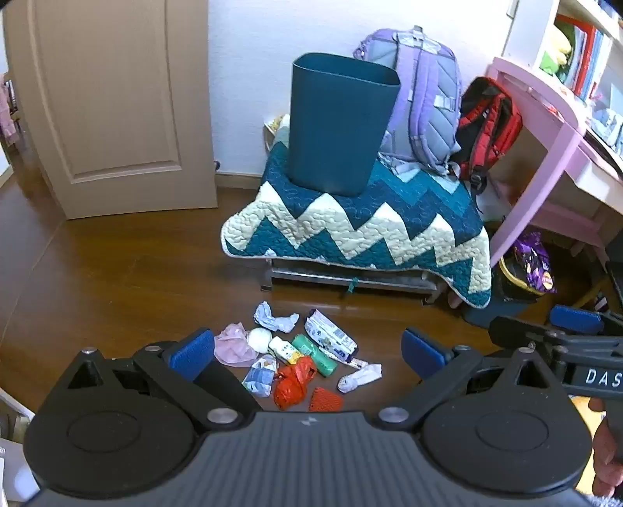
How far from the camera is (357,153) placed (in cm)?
57.9

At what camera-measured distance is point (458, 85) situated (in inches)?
27.17

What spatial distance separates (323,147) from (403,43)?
1.518ft

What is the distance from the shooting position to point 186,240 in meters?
1.039

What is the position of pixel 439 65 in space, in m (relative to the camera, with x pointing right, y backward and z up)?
(0.390, -0.657, 0.577)

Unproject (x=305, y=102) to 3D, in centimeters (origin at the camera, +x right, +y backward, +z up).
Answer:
(-0.4, -50.4, 30.4)

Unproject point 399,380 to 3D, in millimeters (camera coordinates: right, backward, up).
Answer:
(279, -800, -366)

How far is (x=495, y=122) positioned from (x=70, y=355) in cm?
153.4

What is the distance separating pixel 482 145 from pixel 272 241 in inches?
26.45

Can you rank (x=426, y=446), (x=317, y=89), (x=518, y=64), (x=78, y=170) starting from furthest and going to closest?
(x=78, y=170) > (x=518, y=64) > (x=317, y=89) > (x=426, y=446)

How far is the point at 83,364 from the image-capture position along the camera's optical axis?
2.73 inches

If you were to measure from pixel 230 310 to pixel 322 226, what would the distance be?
0.425 meters

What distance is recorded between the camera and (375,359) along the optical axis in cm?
83.9

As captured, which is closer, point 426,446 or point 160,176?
point 426,446

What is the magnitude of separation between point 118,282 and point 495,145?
132.3 centimetres

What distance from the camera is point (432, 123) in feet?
2.425

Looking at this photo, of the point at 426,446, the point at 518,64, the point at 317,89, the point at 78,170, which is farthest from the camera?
the point at 78,170

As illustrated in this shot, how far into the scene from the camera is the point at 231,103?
937 millimetres

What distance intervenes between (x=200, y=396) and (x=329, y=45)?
3.302 feet

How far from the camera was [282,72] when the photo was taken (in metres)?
0.841

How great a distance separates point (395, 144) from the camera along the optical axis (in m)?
0.796

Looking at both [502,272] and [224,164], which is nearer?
[502,272]

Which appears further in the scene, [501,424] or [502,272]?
[502,272]
